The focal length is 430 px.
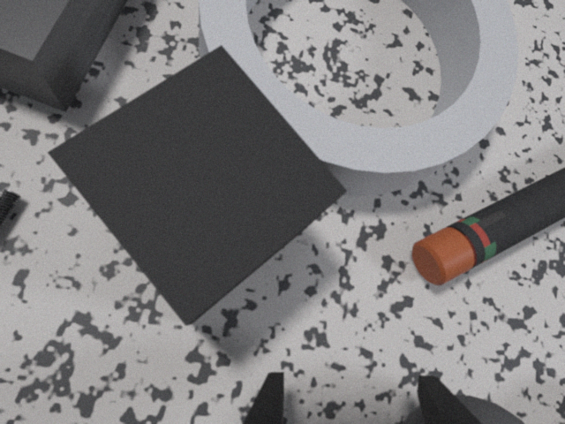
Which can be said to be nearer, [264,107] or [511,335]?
[264,107]

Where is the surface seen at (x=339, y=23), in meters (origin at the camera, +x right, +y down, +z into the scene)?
(0.021, -0.070, 0.159)

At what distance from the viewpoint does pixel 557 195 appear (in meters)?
0.139

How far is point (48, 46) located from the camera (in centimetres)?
11.1

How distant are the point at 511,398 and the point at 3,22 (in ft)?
0.590

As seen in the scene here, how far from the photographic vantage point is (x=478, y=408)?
105 mm

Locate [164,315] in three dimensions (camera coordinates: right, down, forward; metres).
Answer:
(-0.034, 0.030, 0.123)

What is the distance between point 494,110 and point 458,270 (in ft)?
0.165

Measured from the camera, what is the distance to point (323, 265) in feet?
0.444

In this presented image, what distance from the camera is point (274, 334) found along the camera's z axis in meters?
0.128

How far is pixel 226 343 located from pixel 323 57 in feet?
0.337

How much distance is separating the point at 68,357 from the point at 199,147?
7.1 cm

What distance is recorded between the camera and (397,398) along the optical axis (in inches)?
5.09

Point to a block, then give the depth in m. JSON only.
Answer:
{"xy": [199, 181], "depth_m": 0.089}

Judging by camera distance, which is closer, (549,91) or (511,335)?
(511,335)

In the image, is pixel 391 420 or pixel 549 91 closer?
pixel 391 420

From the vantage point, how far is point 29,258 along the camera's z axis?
0.396 ft

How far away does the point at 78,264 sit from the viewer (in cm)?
12.3
